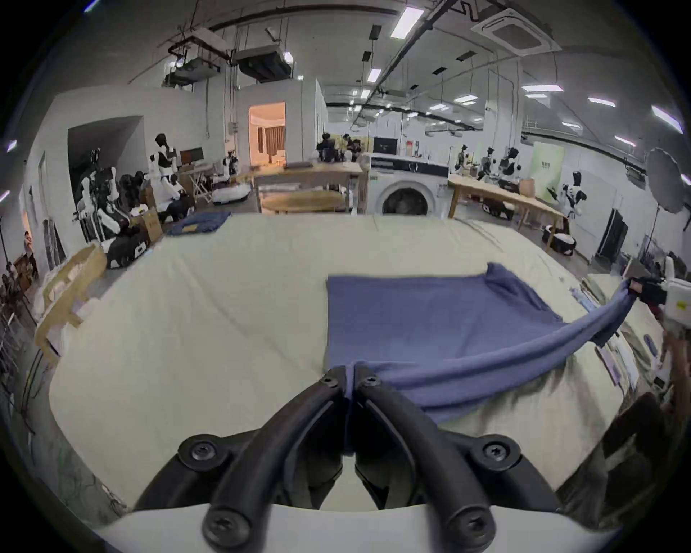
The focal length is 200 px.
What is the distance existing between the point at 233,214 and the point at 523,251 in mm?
1449

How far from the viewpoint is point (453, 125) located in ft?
18.765

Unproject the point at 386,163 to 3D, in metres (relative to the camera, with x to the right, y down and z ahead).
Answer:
(0.268, -0.739, 1.194)

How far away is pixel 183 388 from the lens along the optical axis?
0.754 ft

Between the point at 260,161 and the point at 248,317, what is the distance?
21.804ft

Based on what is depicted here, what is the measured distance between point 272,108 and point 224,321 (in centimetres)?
675.5

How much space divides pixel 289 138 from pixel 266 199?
4588 mm

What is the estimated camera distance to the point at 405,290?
46.4cm

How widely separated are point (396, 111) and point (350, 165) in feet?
22.542

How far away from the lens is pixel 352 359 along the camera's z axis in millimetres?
317

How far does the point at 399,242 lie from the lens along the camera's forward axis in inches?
27.64

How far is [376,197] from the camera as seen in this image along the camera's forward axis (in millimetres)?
1332

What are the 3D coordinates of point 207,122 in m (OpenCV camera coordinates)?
(-3.688, -4.124, 3.579)

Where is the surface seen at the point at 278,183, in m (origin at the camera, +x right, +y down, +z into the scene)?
(-0.498, -0.693, 1.359)

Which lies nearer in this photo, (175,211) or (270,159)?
(175,211)

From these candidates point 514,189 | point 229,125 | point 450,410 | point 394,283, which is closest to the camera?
point 450,410

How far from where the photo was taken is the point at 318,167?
1388mm

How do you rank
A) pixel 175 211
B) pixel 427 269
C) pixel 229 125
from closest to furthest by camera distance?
pixel 427 269 < pixel 175 211 < pixel 229 125

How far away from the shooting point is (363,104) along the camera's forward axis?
560.3 centimetres

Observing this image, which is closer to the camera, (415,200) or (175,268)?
(175,268)

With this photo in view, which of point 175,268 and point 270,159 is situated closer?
point 175,268

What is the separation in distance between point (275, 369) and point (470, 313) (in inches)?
16.17

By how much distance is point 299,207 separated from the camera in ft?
4.869
